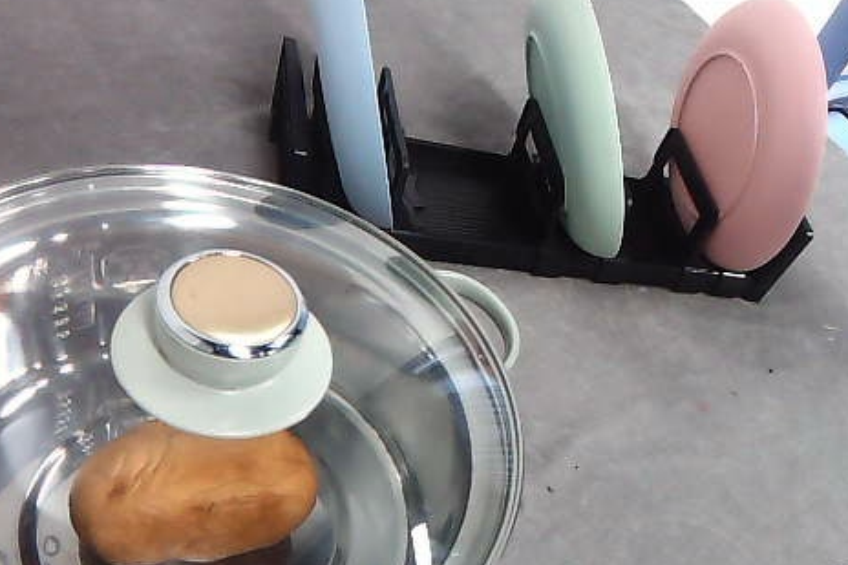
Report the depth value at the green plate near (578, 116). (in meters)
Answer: 0.510m
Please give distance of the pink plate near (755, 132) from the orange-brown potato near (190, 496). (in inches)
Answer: 17.1in
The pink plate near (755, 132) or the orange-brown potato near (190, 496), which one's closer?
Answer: the orange-brown potato
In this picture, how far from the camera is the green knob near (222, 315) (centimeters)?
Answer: 26.3cm
